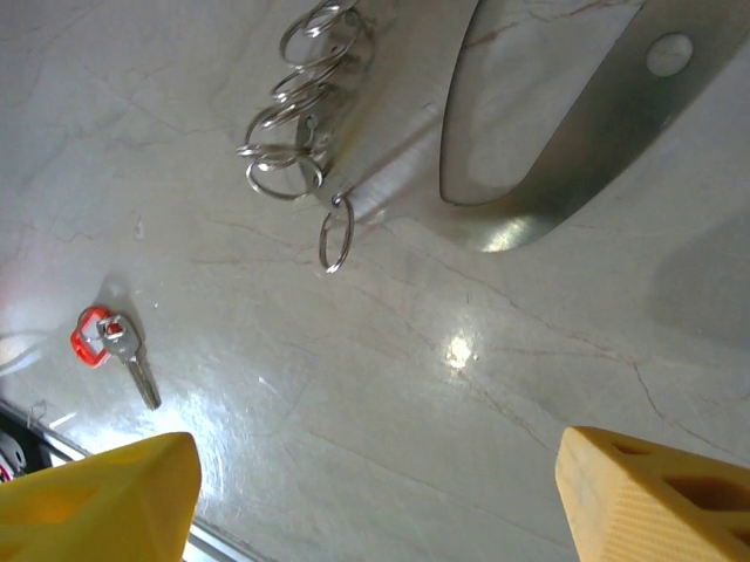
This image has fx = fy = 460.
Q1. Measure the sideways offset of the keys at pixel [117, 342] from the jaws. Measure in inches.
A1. Left by 5.1 inches

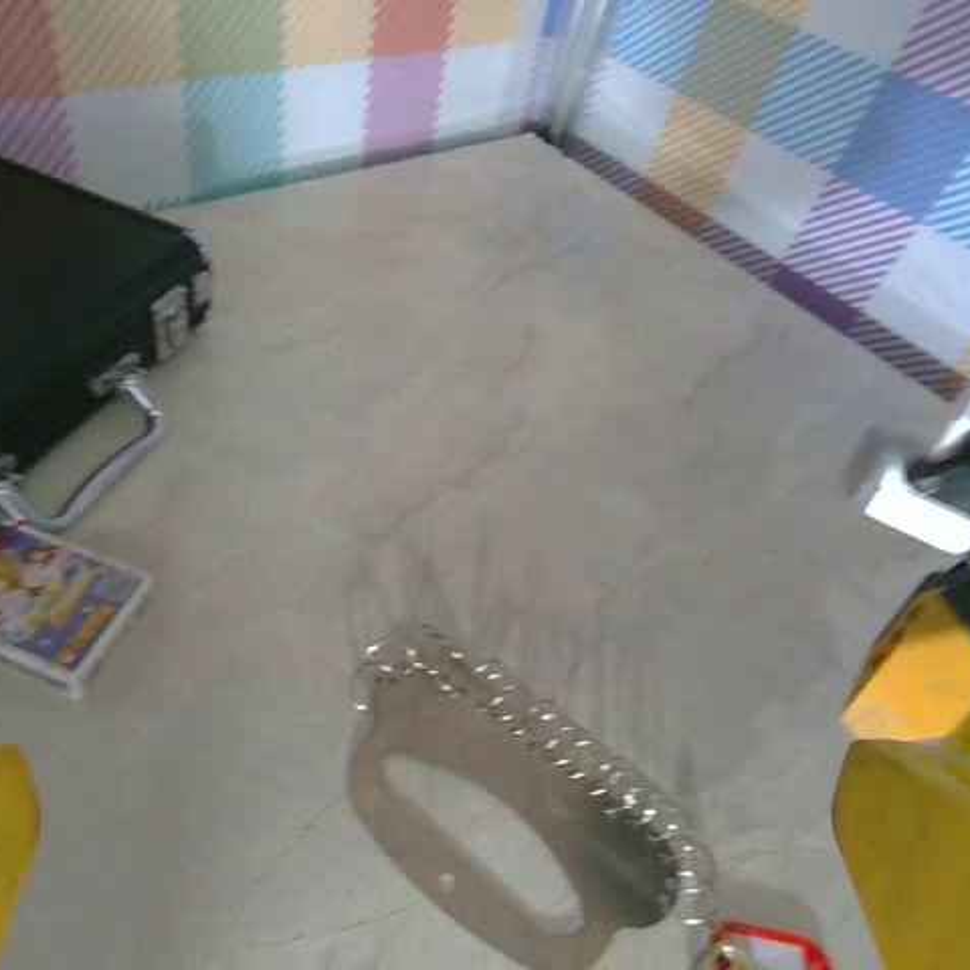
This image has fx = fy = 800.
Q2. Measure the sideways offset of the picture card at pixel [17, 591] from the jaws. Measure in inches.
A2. Left by 7.1 inches

